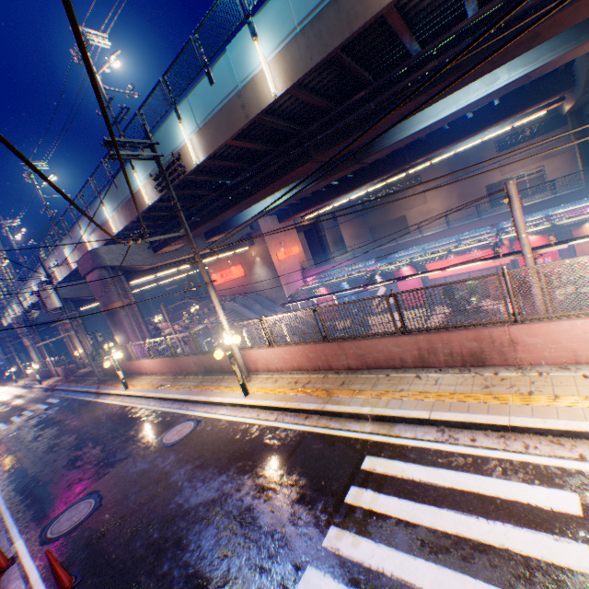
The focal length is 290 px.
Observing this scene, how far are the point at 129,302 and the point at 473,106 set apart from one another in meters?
25.3

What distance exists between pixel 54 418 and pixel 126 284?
965 centimetres

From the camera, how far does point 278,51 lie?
9734 mm

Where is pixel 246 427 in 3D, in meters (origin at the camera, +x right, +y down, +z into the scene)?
(-1.44, 3.96, 8.77)

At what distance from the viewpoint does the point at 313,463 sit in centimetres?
635

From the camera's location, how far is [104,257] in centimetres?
2150

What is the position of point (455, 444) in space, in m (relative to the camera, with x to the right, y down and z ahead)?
(3.01, 2.80, 5.52)

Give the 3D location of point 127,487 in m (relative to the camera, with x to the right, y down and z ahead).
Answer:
(-4.53, 5.22, 7.98)

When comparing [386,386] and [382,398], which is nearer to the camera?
[382,398]

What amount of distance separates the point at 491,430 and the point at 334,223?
191 feet

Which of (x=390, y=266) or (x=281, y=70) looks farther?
(x=390, y=266)

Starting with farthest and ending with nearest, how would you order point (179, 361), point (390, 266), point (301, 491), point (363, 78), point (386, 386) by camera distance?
point (390, 266) → point (179, 361) → point (363, 78) → point (386, 386) → point (301, 491)

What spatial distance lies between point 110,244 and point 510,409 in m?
25.9

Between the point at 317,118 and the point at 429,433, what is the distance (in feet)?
42.7

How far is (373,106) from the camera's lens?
11.5 metres

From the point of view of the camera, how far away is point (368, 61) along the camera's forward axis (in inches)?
409

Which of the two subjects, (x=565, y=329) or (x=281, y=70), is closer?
(x=565, y=329)

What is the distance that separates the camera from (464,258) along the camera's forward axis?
2686cm

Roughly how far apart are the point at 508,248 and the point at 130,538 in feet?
91.8

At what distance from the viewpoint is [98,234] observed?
21531 millimetres

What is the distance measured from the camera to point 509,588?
335 cm

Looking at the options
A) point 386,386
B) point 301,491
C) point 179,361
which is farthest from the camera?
point 179,361

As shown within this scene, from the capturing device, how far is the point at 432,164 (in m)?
43.9
